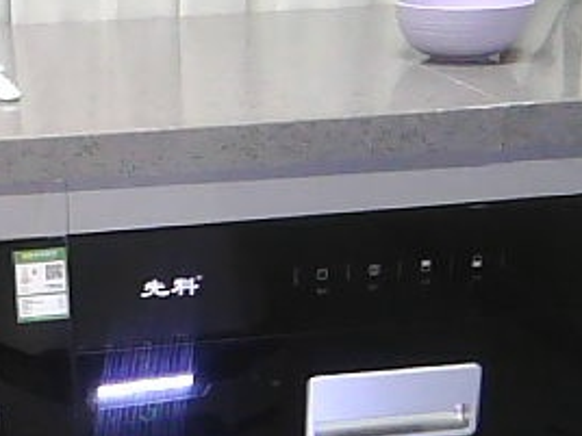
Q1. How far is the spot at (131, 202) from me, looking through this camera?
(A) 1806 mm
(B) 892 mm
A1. B

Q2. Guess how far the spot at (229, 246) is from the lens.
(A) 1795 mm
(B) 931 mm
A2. B

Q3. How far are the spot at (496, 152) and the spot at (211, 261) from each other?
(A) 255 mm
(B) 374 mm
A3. A

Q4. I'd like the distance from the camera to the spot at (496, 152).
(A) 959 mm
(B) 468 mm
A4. A

